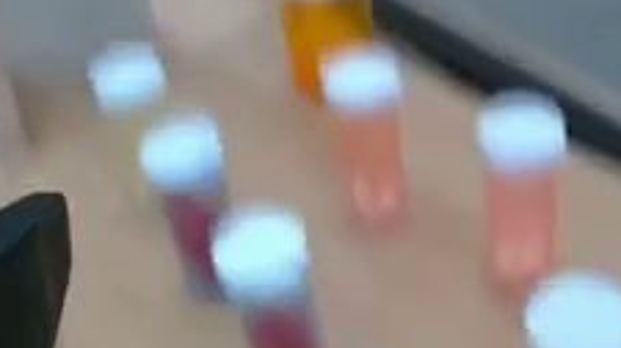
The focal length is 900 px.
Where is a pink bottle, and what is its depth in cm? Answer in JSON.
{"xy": [360, 75], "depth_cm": 31.5}
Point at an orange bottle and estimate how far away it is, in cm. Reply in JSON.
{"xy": [580, 313], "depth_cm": 21.6}
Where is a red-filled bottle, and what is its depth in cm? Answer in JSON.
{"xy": [263, 238], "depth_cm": 25.2}
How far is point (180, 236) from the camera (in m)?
0.30
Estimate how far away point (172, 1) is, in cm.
62.6
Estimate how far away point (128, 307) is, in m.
0.33
